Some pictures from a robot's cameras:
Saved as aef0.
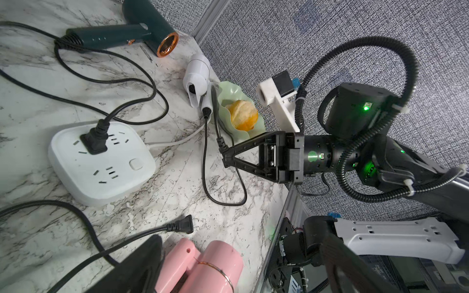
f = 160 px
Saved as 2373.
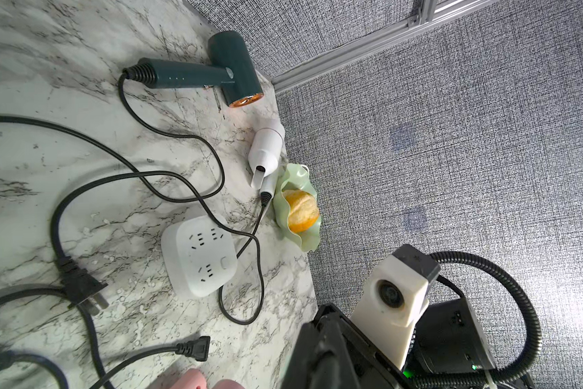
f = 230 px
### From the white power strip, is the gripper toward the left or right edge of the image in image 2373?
Right

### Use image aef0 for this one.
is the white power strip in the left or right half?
Left

